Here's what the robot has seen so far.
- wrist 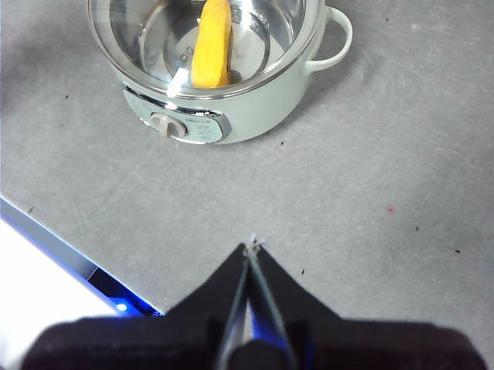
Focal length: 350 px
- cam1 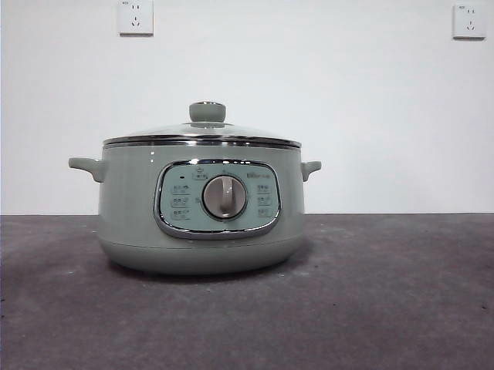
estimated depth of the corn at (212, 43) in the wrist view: 38.6 cm
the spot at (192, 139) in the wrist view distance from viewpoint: 39.1 cm
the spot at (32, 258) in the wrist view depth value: 43.0 cm
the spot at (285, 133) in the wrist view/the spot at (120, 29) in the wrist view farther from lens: the spot at (285, 133) in the wrist view
